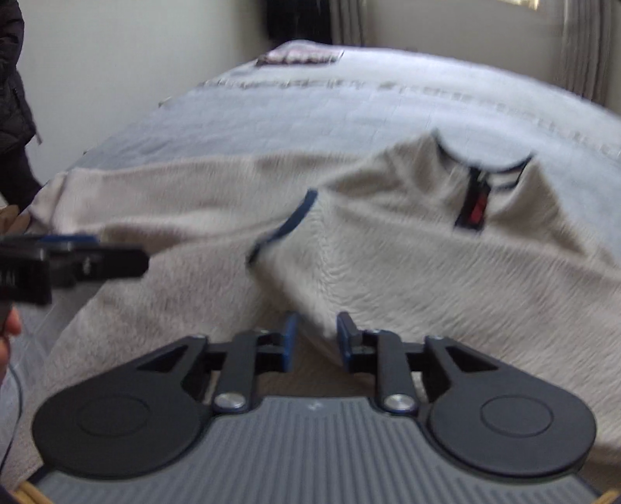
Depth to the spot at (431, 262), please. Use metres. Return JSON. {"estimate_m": 0.210}
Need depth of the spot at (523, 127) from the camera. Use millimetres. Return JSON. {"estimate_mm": 453}
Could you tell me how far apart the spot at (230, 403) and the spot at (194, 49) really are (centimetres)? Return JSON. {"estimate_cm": 187.2}
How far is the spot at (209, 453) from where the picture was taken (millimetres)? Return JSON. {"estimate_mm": 40}
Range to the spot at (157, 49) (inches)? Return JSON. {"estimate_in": 42.6}
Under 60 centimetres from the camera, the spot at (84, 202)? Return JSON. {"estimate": true}
